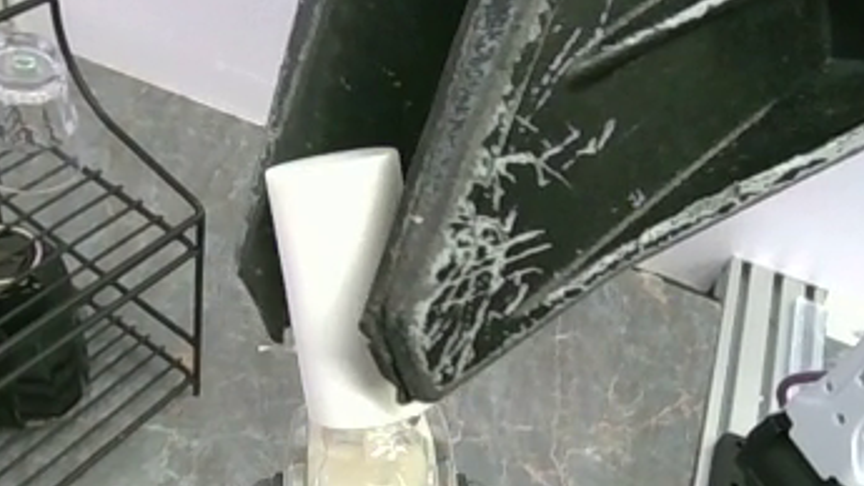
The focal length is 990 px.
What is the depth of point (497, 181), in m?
0.098
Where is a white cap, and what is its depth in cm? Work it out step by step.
Pixel: (336, 201)
Edges: (330, 156), (371, 424)
Apparent span = sqrt((371 - 330)**2 + (424 - 156)**2) = 271 px
Real span ~ 3.1 cm
Distance = focal length * real span / apparent span = 990 * 3.1 / 271 = 11.3 cm
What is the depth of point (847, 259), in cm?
84.4
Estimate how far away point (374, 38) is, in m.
0.120
